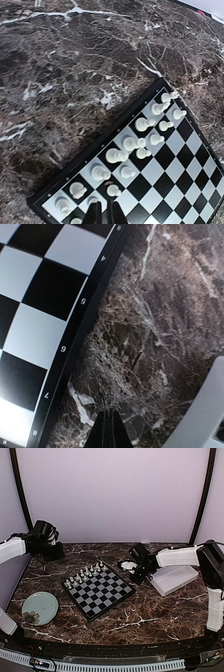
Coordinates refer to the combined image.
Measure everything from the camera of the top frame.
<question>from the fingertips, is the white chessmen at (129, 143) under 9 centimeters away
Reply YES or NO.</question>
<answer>NO</answer>
